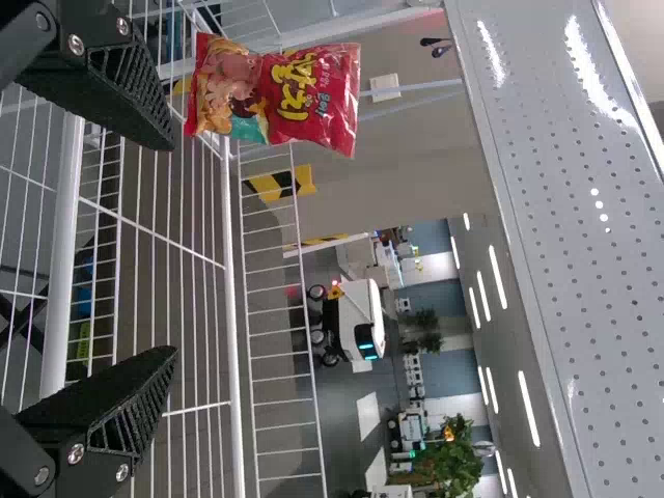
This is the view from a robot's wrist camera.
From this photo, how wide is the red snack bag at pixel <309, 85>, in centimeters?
Around 11.4 cm across.

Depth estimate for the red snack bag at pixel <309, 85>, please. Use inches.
Looks like 19.1 in.

